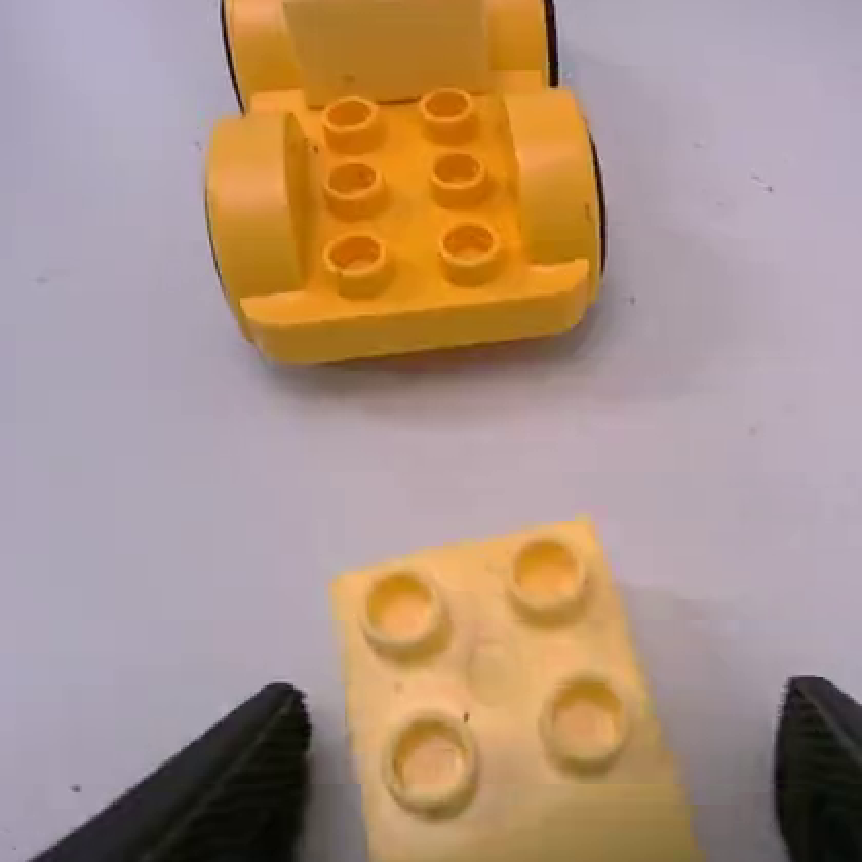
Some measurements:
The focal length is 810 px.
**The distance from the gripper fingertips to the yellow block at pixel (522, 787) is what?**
My estimate: 0.6 in.

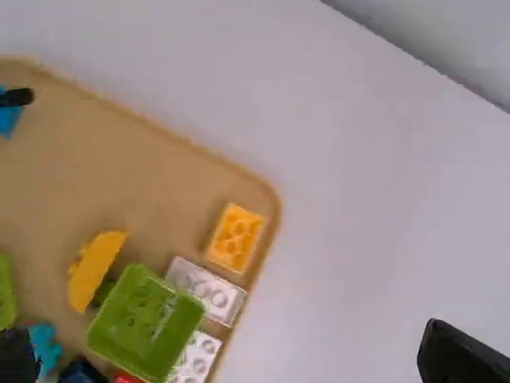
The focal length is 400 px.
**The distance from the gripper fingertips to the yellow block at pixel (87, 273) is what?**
My estimate: 8.3 in.

